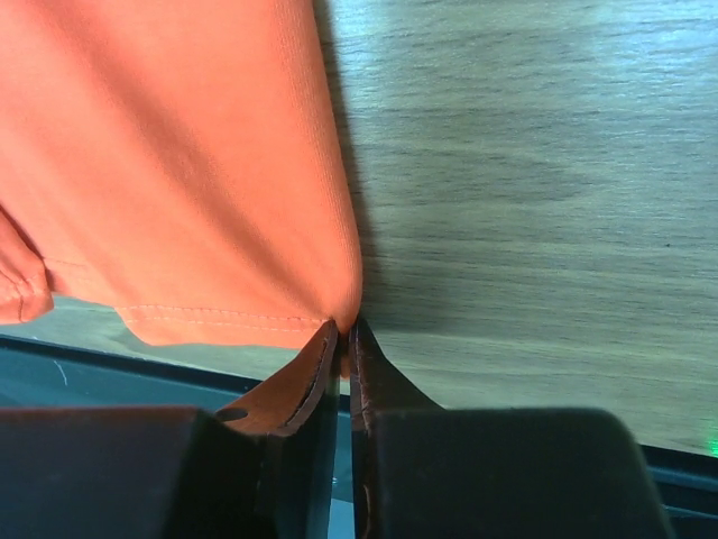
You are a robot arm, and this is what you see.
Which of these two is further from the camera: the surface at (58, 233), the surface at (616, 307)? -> surface at (58, 233)
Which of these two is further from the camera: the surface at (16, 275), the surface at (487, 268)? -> surface at (16, 275)
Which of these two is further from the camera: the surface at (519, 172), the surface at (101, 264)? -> surface at (101, 264)
